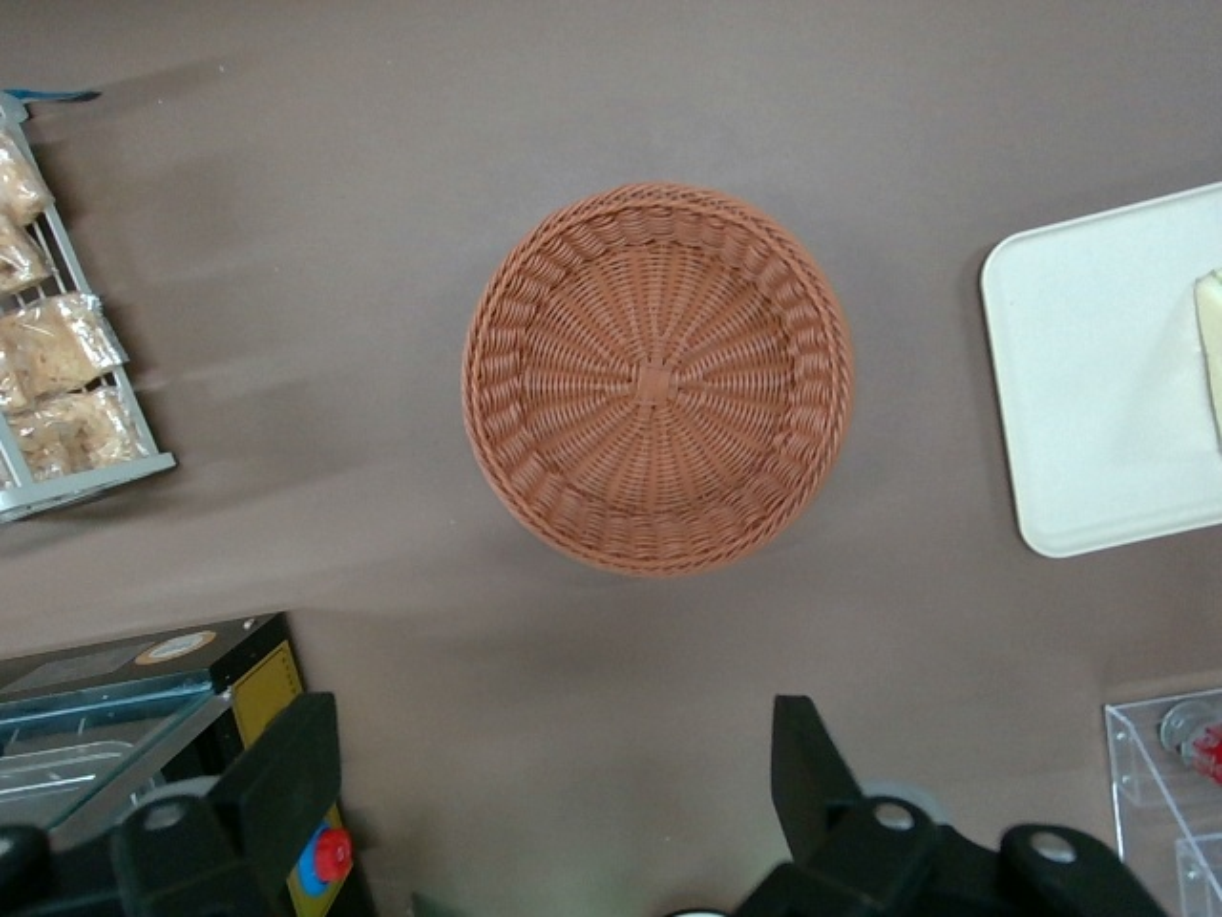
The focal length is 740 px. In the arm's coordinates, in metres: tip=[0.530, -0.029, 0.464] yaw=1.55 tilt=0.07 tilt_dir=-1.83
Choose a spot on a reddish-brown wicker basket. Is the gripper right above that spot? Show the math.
Reddish-brown wicker basket: pixel (659, 363)
Going straight down, the gripper lands at: (633, 449)
Offset right in the image ≈ 0.022 m
Offset up in the image ≈ 0.068 m
Image right, in the arm's axes = (cos(yaw), sin(yaw)) = (cos(1.55), sin(1.55)) = (0.021, 1.000)
Image up, in the arm's axes = (-sin(yaw), cos(yaw)) = (-1.000, 0.021)
Move = offset right × image right + offset up × image up = 0.022 × (0.021, 1.000) + 0.068 × (-1.000, 0.021) = (-0.068, 0.023) m
New position = tip + move = (0.530, -0.029) + (-0.068, 0.023) = (0.462, -0.006) m
Distance to move = √((-0.068)² + 0.023²) = 0.072 m
Lined up (within 0.02 m)? 0.072 ≥ 0.02, so no
